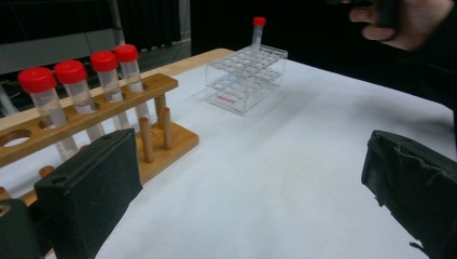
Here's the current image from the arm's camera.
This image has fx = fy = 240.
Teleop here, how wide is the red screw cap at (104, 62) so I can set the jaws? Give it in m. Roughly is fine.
0.02 m.
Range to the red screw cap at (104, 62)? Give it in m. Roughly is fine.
0.21 m.
